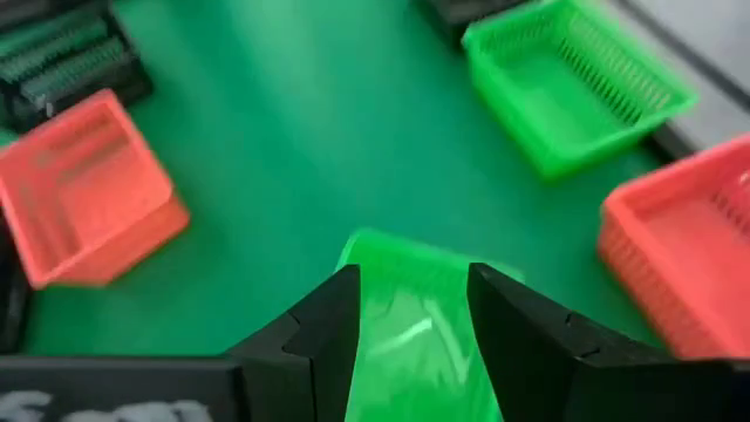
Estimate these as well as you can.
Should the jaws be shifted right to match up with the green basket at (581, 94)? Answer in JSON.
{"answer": true}
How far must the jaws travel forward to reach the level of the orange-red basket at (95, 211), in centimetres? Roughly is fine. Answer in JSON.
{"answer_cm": 24}
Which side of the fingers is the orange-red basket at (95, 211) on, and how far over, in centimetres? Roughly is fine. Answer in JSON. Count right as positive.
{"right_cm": -28}
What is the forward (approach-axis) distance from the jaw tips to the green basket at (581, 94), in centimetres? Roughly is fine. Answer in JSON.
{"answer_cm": 27}
